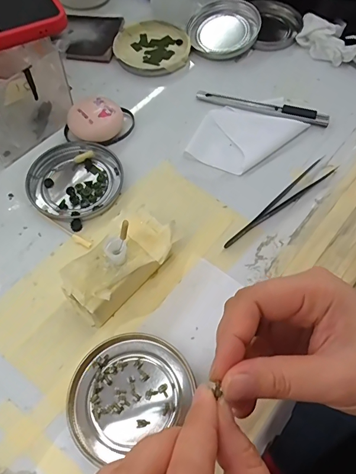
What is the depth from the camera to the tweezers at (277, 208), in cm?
31.4
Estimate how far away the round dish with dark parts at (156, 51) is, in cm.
40.9
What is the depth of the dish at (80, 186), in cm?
32.4
